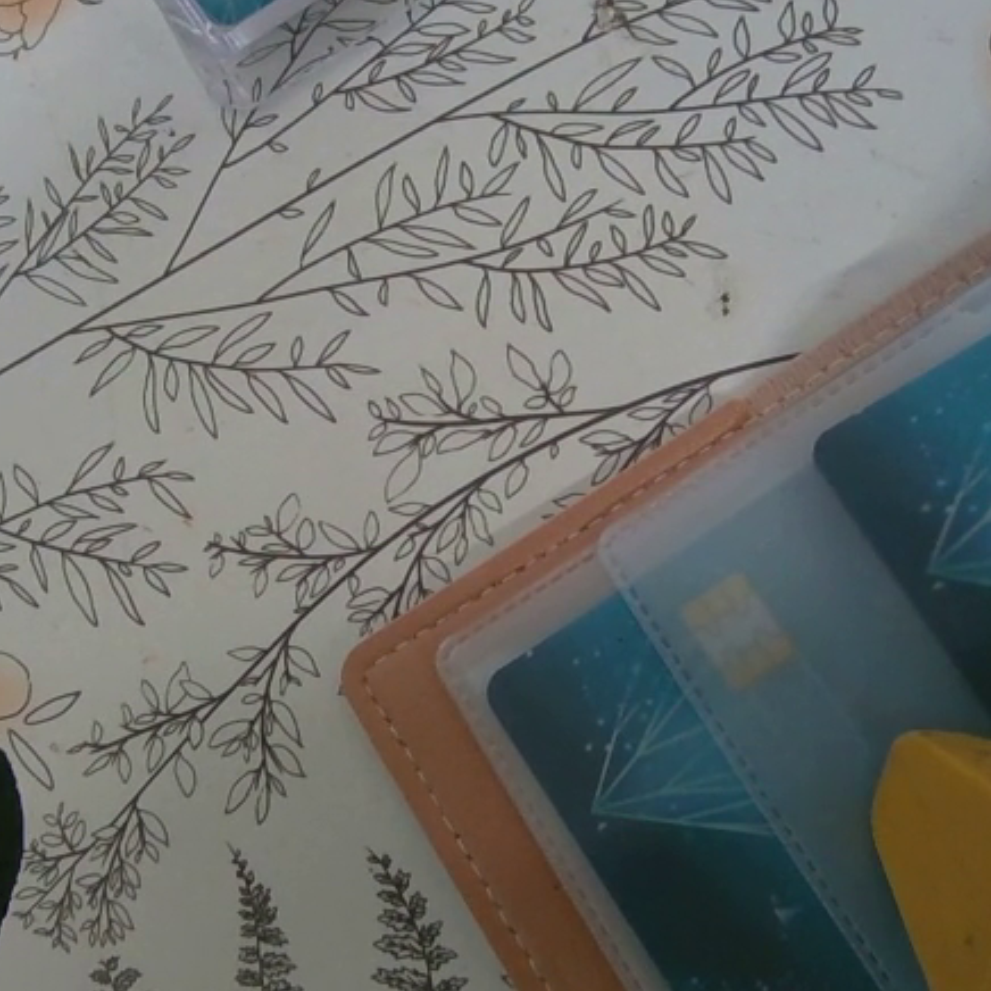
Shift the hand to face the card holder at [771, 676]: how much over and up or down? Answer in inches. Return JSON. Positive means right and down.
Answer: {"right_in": 1.4, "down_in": -0.4}
